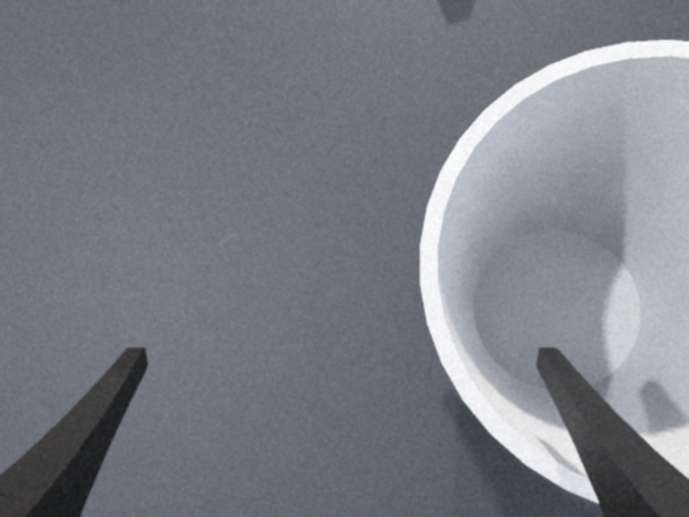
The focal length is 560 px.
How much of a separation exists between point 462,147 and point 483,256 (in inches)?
2.94

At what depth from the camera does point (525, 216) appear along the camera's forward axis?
0.17 m

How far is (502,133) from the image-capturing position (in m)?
0.11

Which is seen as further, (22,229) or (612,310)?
(22,229)

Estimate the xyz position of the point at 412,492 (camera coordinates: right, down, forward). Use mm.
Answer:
(22, 74, 178)

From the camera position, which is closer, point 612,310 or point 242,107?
point 612,310

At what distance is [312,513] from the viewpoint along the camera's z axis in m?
0.18

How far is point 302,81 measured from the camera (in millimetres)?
209

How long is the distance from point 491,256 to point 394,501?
84mm

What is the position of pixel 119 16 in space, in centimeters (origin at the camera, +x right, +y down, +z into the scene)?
(-9.0, -9.7, 22.6)

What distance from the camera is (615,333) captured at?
0.569 ft

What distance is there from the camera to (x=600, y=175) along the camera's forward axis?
14.3 cm

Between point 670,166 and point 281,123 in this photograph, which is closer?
point 670,166

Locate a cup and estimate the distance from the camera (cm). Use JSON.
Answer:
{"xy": [569, 252], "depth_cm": 17.9}

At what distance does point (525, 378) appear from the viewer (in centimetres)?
17.5

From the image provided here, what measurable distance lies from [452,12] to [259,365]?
0.14m

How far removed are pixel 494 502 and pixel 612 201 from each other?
0.10 meters

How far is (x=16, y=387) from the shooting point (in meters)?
0.20
